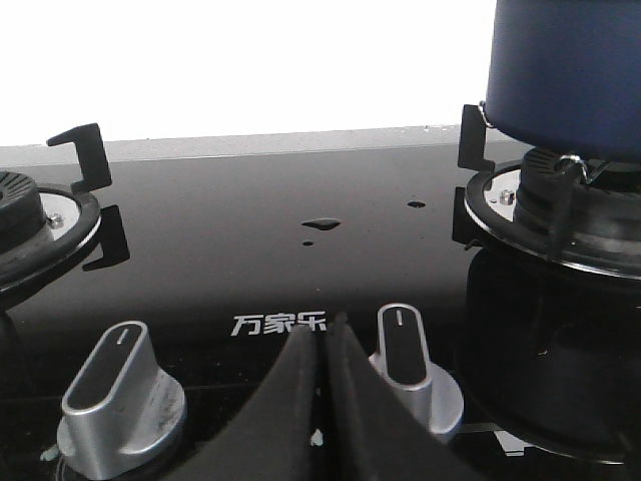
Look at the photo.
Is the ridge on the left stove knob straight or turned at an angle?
Turned at an angle
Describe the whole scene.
A black, glossy stovetop with two burners sits in front of a plain white background. Two silver-grey knobs are at the front with white Chinese characters between them, and a dark blue pot rests over the right burner. The dark fingers of a gripper reach in from the bottom edge.
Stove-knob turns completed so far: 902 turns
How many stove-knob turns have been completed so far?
902 turns
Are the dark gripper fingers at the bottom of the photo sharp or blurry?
Blurry
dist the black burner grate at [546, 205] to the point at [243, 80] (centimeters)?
Roughly 36.0 cm.
